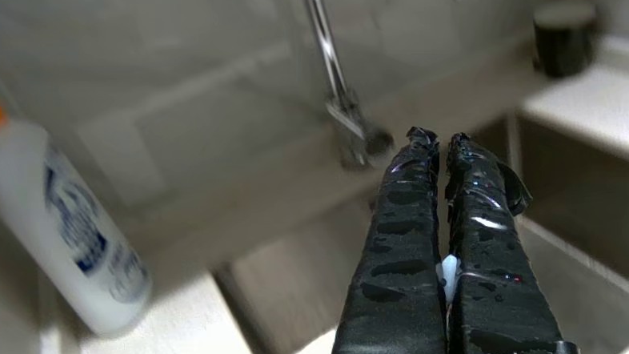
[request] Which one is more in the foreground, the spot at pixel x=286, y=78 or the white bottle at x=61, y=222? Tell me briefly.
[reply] It's the white bottle at x=61, y=222.
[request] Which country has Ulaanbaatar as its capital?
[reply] Mongolia
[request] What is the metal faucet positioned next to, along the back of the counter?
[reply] A tiled wall
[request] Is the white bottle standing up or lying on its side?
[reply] The white bottle is standing upright on the counter.
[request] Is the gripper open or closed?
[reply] Nearly closed
